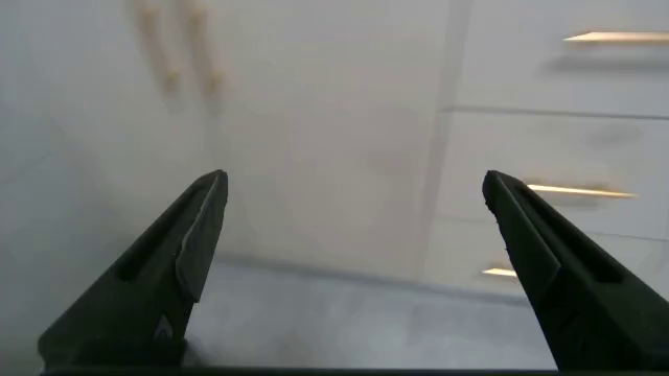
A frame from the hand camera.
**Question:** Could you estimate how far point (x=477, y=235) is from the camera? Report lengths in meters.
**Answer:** 0.721 m

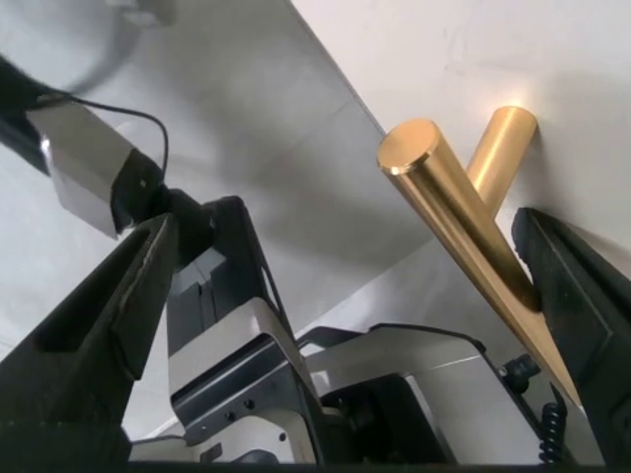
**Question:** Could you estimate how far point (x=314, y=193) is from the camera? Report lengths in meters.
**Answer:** 0.781 m

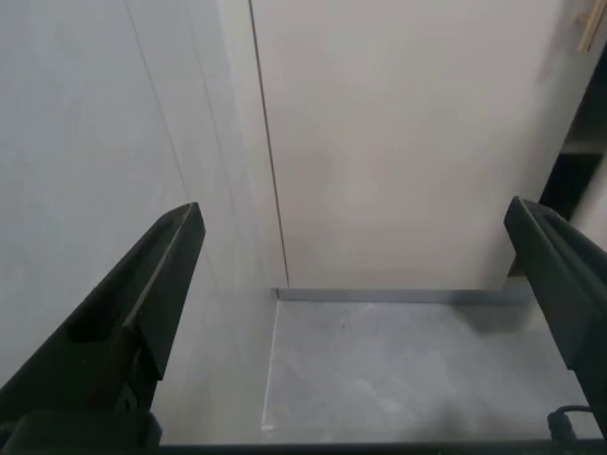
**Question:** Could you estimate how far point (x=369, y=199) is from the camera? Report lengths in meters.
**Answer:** 0.617 m

